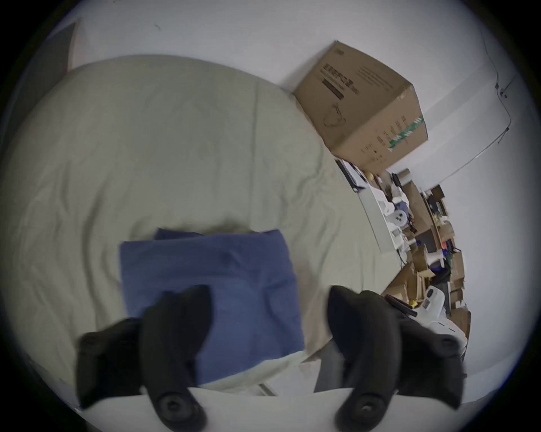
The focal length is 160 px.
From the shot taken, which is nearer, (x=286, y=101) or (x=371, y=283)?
(x=371, y=283)

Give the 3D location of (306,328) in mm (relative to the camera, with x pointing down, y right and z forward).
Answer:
(208, 67, 245)

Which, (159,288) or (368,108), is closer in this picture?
(159,288)

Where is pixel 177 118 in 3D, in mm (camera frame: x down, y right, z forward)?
(-230, -217, 285)

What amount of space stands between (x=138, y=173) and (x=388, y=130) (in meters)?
0.877

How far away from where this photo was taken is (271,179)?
1.165ft

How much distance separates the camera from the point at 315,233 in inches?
14.15

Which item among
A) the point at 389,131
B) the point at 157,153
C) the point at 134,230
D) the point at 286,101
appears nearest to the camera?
the point at 134,230

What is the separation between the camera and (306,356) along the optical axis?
0.221 m

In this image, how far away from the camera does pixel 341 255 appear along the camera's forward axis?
1.249 feet

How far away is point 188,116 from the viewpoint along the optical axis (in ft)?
1.000

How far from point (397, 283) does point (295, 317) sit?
3.847 feet

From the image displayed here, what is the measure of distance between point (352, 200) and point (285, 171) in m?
0.318

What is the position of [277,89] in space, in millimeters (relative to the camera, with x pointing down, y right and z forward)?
(-732, 36, 728)

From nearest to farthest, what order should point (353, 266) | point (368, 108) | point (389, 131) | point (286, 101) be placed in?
point (353, 266)
point (368, 108)
point (389, 131)
point (286, 101)

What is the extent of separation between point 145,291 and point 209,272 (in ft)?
0.292

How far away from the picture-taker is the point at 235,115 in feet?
1.302

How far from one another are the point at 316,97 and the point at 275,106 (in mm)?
332

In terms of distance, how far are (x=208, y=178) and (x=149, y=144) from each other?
14.3 cm

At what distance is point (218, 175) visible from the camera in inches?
11.19

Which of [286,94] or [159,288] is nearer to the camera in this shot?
[159,288]

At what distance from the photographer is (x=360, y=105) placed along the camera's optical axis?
50.0 centimetres

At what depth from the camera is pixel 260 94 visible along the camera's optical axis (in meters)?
0.566
